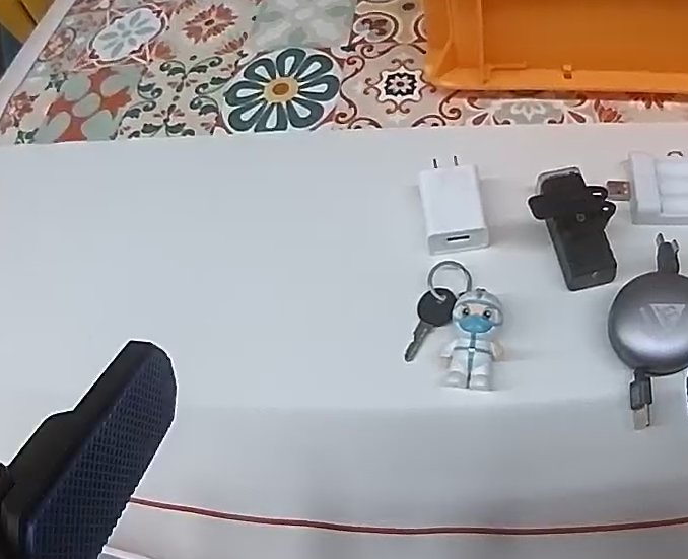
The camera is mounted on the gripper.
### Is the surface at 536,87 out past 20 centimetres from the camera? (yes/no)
Yes.

